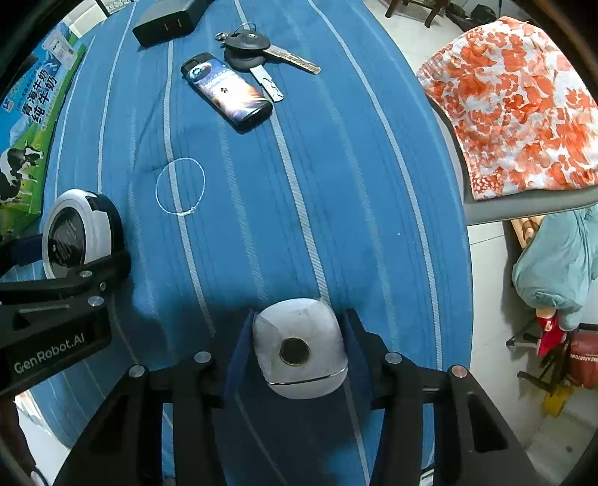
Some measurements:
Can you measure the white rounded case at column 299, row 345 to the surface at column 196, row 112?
Roughly 15.4cm.
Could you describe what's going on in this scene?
A black gripper is positioned around a rounded white object on a surface covered with a blue striped cloth. Also on the cloth are keys with a colorful dark-edged item, a thin white ring, a black box and a green and blue package. Off to the right are a chair with an orange and white floral fabric and part of a light tiled floor.
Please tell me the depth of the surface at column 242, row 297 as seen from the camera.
Roughly 12.3cm.
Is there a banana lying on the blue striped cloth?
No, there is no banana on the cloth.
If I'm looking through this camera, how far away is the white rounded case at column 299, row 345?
Roughly 10.2cm.
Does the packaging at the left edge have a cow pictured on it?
Yes, a black-and-white cow.
